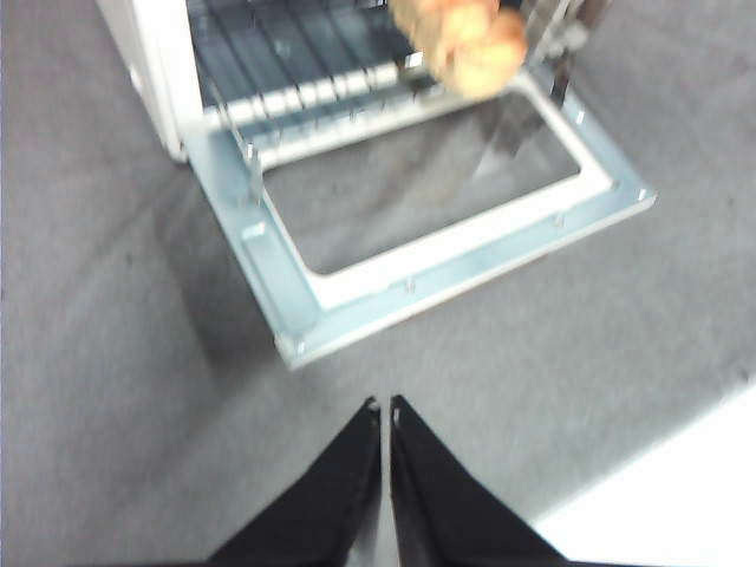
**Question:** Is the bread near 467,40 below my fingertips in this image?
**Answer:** no

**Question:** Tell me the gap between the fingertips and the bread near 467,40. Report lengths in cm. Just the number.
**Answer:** 25.6

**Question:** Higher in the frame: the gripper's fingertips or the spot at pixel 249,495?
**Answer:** the gripper's fingertips

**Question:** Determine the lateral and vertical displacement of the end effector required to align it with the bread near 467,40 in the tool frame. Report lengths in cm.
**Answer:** right by 4.7, up by 9.5

